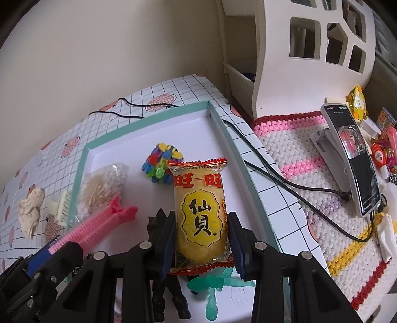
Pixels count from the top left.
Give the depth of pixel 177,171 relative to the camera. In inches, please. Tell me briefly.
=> The z-distance from the camera to pixel 177,171 is 5.0 inches.
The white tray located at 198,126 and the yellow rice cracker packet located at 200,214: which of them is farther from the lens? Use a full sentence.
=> Of the two, the white tray located at 198,126 and the yellow rice cracker packet located at 200,214, the farther is the white tray.
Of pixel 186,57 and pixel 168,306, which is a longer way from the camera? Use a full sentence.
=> Seen from the camera, of pixel 186,57 and pixel 168,306 the further one is pixel 186,57.
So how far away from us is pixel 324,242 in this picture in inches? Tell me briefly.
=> Looking through the camera, pixel 324,242 is about 4.6 inches away.
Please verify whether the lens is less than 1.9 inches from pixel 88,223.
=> No.
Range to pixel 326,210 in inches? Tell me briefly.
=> Looking through the camera, pixel 326,210 is about 5.6 inches away.
